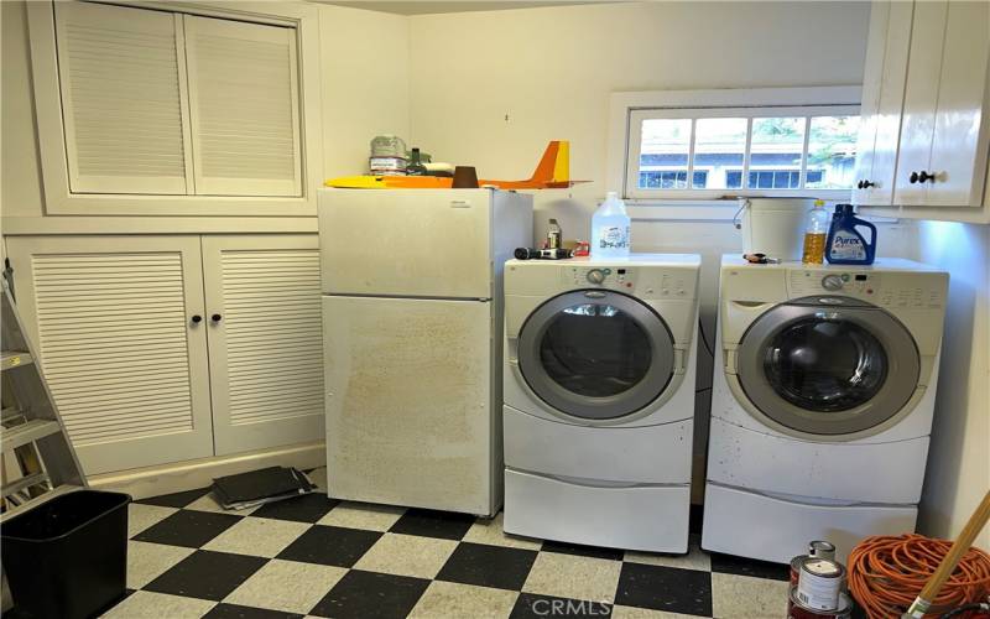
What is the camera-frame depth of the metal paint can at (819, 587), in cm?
169.1
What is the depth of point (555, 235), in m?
2.324
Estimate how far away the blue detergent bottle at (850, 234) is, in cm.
201.0
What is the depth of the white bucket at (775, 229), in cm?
214.5
